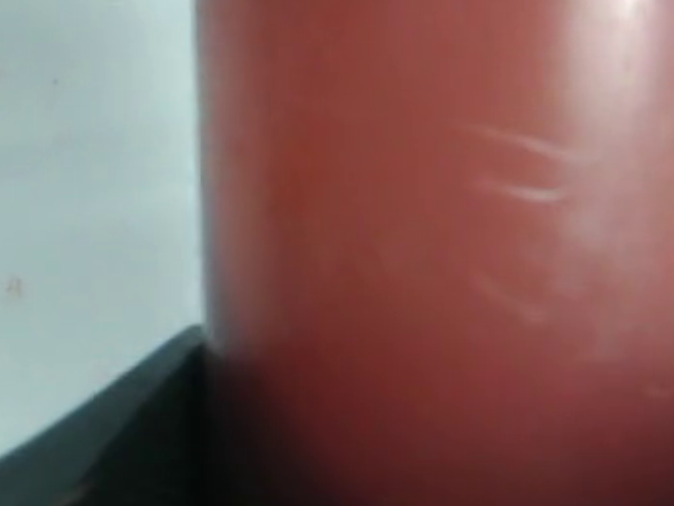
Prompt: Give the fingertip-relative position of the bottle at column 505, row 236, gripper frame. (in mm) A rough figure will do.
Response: right 1 mm, up 42 mm and back 30 mm

